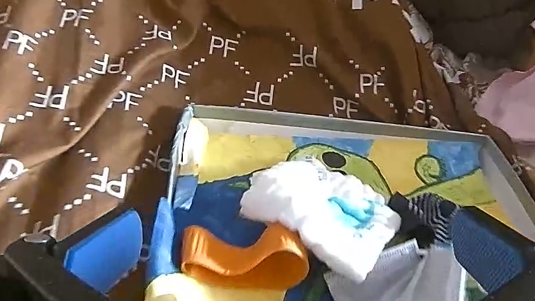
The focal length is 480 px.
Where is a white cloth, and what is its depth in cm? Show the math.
Pixel: (340, 216)
Endpoints: (258, 172), (383, 247)
Span in pixels = √((383 - 258)² + (247 - 172)²) = 146 px
Actual span ≈ 12.1 cm
Distance from the camera = focal length · actual span / span in pixels = 480 · 12.1 / 146 = 39.8 cm
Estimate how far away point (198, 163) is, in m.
0.451
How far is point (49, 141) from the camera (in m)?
0.372
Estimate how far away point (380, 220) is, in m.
0.404
